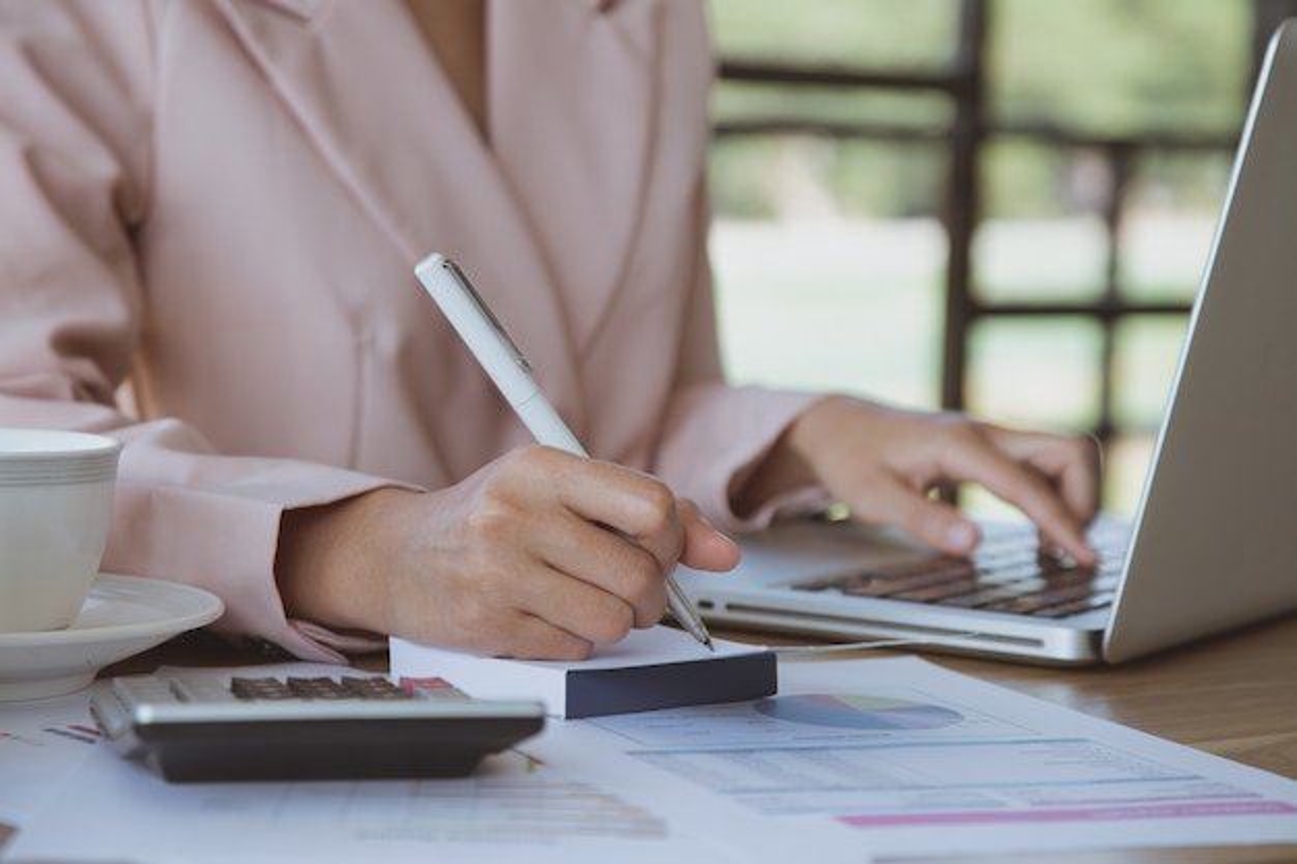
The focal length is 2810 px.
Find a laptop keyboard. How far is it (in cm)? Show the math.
Location: (989, 579)
Edges: (794, 587), (1117, 579)
Apparent size = √((1117 - 794)² + (587 - 579)²) = 323 px
True size ≈ 11.6 cm
Depth = focal length · true size / apparent size = 2810 · 11.6 / 323 = 100.9 cm
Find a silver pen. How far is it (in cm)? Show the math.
Location: (523, 386)
Edges: (427, 257), (713, 647)
Apparent size = √((713 - 427)² + (647 - 257)²) = 484 px
True size ≈ 14.9 cm
Depth = focal length · true size / apparent size = 2810 · 14.9 / 484 = 86.5 cm
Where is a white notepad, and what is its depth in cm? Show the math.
Location: (606, 672)
Edges: (394, 672), (775, 676)
Apparent size = √((775 - 394)² + (676 - 672)²) = 381 px
True size ≈ 11.2 cm
Depth = focal length · true size / apparent size = 2810 · 11.2 / 381 = 82.6 cm
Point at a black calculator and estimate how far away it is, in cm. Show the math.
Location: (303, 726)
Edges: (96, 722), (539, 730)
Apparent size = √((539 - 96)² + (730 - 722)²) = 443 px
True size ≈ 11.2 cm
Depth = focal length · true size / apparent size = 2810 · 11.2 / 443 = 71.0 cm
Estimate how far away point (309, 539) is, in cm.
89.6
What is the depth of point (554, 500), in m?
0.82
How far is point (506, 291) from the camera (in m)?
1.17
